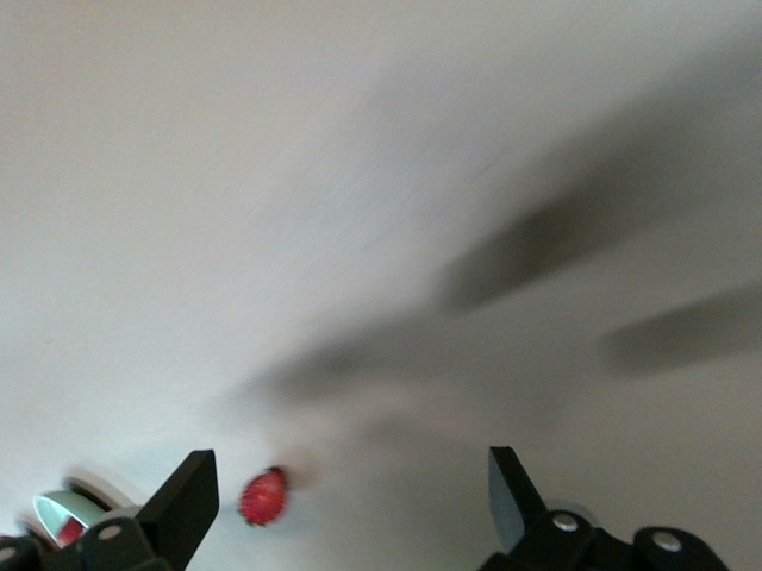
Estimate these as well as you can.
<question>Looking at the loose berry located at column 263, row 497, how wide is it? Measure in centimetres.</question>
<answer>Around 4.0cm.</answer>
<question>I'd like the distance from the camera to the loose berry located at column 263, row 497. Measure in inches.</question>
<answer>Around 12.1in.</answer>
